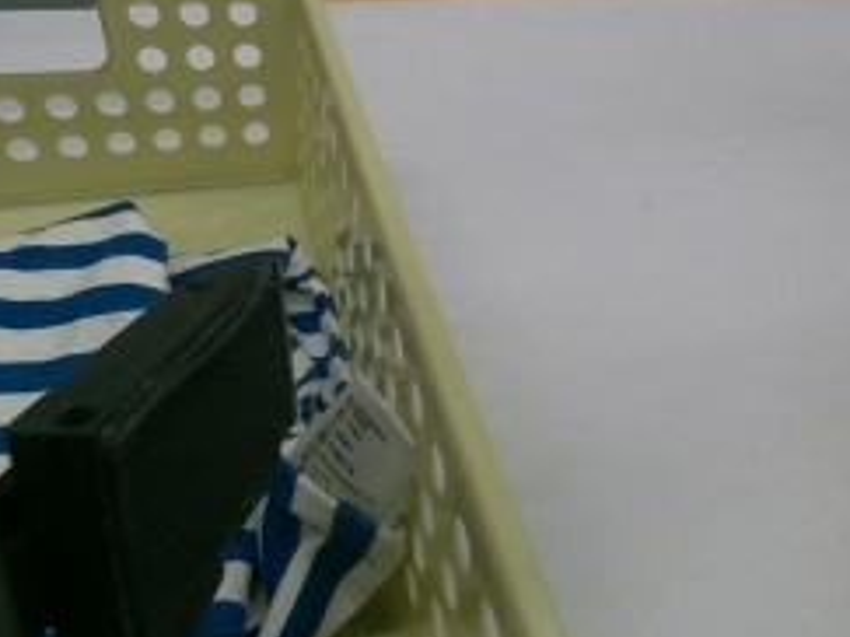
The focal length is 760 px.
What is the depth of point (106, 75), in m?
0.249
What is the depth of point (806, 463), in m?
0.235
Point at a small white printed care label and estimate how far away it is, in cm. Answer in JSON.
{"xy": [358, 442], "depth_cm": 15.8}
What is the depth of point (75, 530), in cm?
6.0
